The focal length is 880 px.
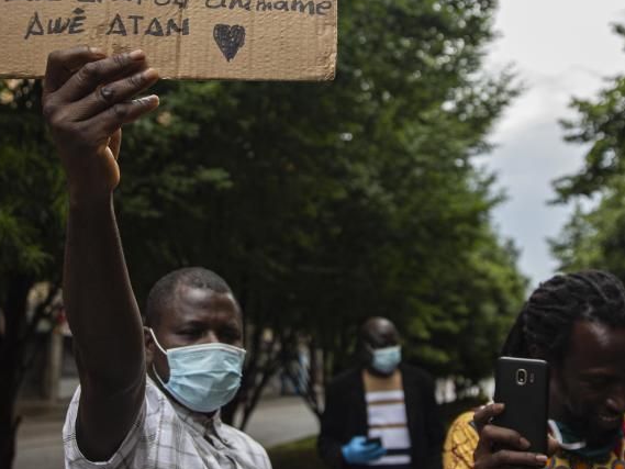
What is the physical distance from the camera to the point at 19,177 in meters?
4.83

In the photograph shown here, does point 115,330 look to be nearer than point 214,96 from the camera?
Yes

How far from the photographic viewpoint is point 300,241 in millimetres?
9501

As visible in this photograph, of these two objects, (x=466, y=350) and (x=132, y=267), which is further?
(x=466, y=350)

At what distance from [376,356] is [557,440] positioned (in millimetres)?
3220

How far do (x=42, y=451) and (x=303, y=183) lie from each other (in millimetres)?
13306

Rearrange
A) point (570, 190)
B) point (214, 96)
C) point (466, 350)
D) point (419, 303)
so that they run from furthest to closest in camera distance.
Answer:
point (466, 350) → point (570, 190) → point (419, 303) → point (214, 96)

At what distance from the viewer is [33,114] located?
17.5ft

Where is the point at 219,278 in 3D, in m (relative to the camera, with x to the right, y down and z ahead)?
(-0.27, 0.13, 2.62)

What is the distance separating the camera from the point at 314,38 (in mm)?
1831

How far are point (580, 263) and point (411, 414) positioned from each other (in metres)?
38.6

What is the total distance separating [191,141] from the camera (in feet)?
25.6

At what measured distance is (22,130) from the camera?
542cm

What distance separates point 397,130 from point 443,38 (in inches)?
60.0

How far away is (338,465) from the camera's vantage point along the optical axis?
16.8 ft

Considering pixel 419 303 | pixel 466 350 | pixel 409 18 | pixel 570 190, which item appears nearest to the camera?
pixel 409 18

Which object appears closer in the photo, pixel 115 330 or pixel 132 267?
pixel 115 330

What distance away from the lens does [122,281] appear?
5.38 ft

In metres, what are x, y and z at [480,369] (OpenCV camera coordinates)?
(5.62, 4.51, 29.20)

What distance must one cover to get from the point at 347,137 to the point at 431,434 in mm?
4976

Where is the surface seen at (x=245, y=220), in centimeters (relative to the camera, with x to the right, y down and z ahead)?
(-62, -13, 830)

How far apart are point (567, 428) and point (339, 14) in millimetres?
6166

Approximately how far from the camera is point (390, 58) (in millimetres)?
8662
